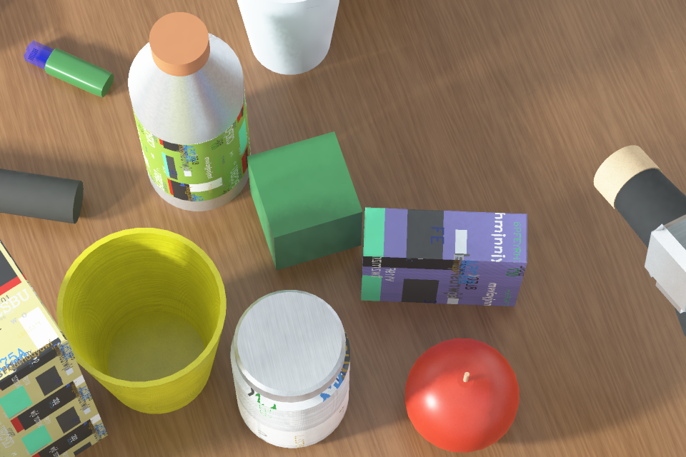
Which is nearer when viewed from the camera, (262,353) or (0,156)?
(262,353)

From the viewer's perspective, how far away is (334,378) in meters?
0.919

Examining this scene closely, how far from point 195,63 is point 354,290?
185 mm

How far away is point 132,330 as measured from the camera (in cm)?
101.9

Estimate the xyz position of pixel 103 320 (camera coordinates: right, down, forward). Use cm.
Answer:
(-13.1, 5.1, 99.5)

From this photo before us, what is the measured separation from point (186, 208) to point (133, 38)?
11.7cm

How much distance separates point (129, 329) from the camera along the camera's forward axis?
101.9cm

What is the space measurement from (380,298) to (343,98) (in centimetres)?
13.0

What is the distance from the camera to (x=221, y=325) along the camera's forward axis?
92.6cm

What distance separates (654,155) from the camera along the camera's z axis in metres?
1.065

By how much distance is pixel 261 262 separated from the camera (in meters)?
1.039

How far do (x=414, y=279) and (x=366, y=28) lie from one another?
18.1 centimetres

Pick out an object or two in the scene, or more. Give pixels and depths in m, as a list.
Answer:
- cup (144, 316): 1.022 m
- box (443, 256): 0.964 m

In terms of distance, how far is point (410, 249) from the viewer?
3.167 ft

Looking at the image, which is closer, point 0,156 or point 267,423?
point 267,423

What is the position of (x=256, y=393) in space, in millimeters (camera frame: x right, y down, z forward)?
(-44, 84, 925)

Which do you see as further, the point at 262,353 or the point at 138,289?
the point at 138,289

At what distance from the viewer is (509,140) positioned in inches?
42.06
